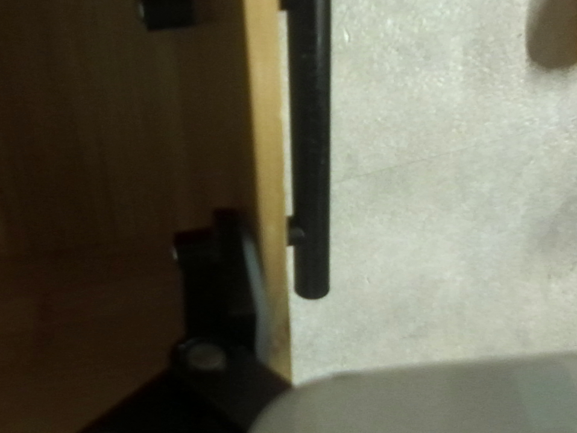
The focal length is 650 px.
[INFO] pixel column 257, row 248 minus pixel column 242, row 365 depth (centimeters): 2.9
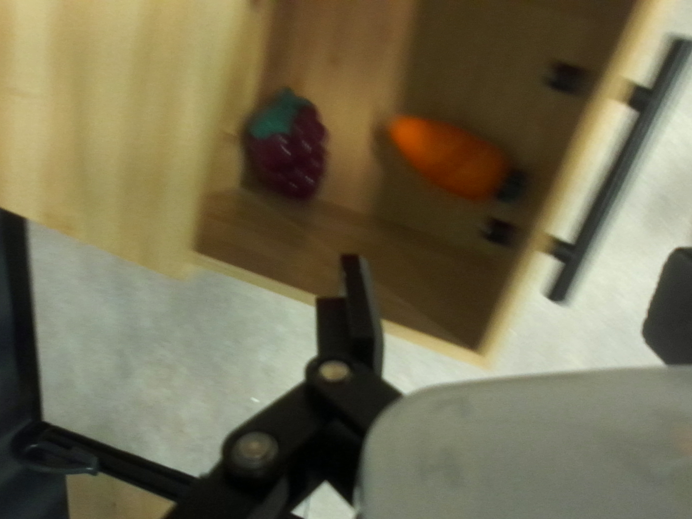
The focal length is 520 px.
[INFO] the dark berry toy at pixel column 290, row 150 minus the black handle at pixel column 624, row 172 depth (centimeters): 8.5
